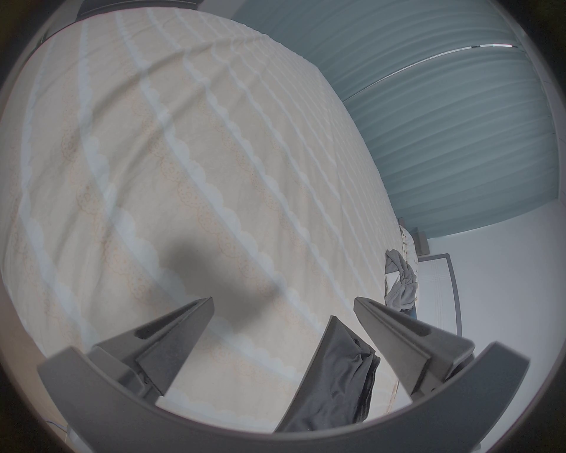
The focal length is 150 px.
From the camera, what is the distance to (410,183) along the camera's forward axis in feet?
3.841

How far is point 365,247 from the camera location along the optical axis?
38.8 cm

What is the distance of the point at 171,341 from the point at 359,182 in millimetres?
583

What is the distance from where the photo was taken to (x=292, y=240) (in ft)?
0.648

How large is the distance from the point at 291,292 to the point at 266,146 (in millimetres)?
198

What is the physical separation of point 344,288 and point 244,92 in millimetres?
388

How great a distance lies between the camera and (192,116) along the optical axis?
13.1cm

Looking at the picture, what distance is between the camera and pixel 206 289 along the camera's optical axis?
0.114 m

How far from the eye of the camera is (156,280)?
0.088 meters

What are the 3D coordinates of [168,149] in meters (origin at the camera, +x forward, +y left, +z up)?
(0.112, 0.105, 0.072)

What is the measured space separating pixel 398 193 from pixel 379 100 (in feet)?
2.906

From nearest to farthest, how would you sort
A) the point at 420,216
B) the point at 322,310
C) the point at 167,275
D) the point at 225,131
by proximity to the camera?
the point at 167,275, the point at 225,131, the point at 322,310, the point at 420,216

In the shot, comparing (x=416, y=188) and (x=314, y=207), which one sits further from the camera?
(x=416, y=188)

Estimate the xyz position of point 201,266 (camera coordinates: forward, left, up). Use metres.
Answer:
(0.116, 0.067, -0.033)

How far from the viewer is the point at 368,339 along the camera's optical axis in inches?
12.32

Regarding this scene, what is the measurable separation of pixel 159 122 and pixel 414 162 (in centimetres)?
168.3

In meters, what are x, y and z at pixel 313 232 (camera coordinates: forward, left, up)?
(0.232, -0.048, -0.008)

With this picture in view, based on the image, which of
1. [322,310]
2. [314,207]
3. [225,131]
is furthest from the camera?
[314,207]

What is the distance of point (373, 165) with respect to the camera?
915 millimetres

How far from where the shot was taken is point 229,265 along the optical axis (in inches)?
5.28

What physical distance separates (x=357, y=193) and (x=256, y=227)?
394 millimetres

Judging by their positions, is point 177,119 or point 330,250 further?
point 330,250
